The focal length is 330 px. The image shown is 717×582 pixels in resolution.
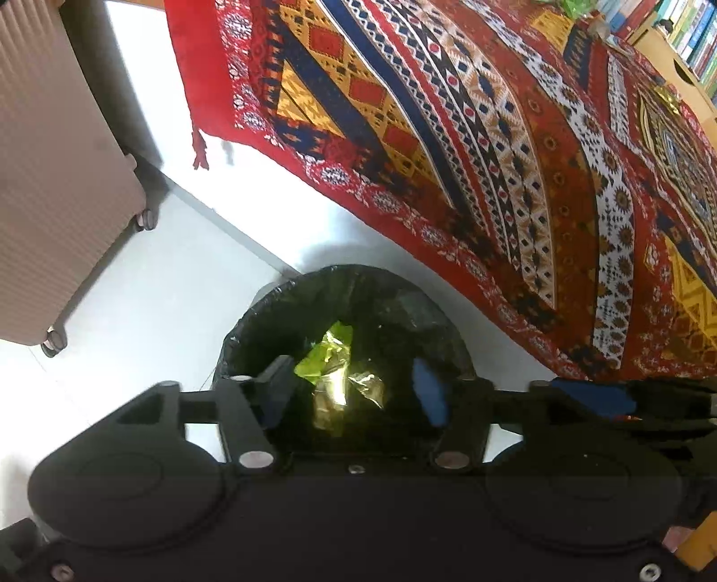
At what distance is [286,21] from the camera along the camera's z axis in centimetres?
16.7

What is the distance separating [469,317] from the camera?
39.3 centimetres

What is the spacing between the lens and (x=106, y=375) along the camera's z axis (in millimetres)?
597

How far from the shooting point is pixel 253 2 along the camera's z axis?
0.161m

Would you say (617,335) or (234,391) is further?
(617,335)

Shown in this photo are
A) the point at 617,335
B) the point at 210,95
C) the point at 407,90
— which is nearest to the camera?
the point at 407,90

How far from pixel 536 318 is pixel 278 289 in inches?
10.65

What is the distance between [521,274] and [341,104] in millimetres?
196

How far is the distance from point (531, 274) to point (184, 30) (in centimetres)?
36.2

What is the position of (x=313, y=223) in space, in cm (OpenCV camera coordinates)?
(-5.7, -8.1, 45.2)

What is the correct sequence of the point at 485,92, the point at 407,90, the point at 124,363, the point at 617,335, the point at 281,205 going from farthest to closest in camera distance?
the point at 124,363, the point at 281,205, the point at 617,335, the point at 407,90, the point at 485,92

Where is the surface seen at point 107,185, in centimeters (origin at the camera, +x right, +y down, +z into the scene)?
(-49.4, -19.3, 51.4)

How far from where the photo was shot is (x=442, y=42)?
0.152 metres

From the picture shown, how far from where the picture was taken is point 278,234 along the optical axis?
56.6cm

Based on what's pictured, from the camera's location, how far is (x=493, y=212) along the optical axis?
0.231 meters

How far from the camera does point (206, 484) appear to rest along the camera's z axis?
4.9 centimetres

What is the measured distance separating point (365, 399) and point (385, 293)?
15.5 centimetres

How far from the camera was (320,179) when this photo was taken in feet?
1.013

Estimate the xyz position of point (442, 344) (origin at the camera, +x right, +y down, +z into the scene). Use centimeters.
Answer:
(10.8, 7.7, 40.5)

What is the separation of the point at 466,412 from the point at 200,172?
611mm

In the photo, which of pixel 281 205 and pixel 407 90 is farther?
pixel 281 205

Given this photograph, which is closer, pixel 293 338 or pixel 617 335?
pixel 617 335

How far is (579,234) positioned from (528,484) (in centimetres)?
20.1
